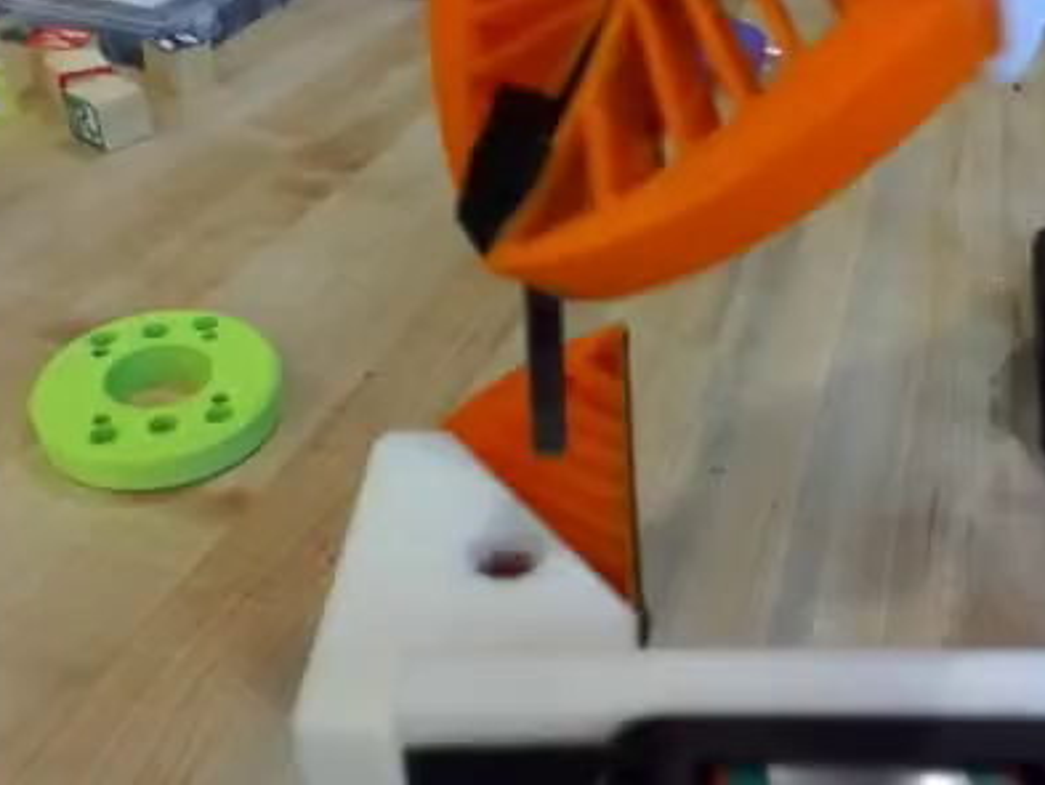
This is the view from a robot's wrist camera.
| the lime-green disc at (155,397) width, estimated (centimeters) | 8.9 |
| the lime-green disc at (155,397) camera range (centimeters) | 38.7 |
